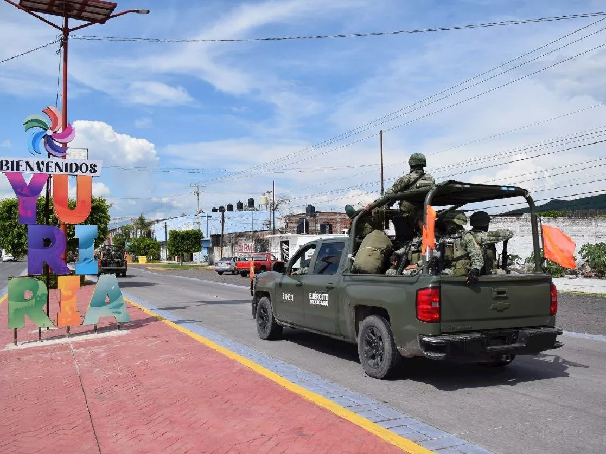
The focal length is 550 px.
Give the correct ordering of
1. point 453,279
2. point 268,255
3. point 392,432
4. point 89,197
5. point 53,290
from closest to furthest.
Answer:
point 392,432 → point 453,279 → point 89,197 → point 53,290 → point 268,255

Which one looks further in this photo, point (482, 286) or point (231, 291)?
point (231, 291)

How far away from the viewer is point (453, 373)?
22.9ft

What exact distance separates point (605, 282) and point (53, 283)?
2353 cm

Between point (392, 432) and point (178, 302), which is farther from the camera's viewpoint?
point (178, 302)

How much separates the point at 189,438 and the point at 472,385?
3375mm

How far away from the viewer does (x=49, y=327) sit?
35.1 ft

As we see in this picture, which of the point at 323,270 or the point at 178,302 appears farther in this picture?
the point at 178,302

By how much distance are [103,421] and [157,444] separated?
97 cm

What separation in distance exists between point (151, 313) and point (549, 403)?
10.3 meters

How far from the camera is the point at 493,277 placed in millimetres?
6079

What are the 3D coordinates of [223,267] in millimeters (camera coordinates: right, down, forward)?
(-5743, 2972, 39686)

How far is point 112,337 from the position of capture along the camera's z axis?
33.3ft

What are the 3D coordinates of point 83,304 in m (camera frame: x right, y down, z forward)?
(-6.76, 2.38, 16.83)

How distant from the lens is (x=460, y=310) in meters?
5.85

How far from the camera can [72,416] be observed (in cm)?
531

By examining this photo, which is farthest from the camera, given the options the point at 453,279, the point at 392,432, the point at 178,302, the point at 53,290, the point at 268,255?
the point at 268,255

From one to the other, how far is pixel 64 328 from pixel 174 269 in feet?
145

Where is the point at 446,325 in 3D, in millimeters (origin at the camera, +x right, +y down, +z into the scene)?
(1510, 1035, 5783)

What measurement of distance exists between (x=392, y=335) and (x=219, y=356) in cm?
286

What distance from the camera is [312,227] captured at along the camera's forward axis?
65.3 m

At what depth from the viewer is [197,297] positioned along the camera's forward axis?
1957 centimetres

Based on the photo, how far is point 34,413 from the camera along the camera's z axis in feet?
17.9
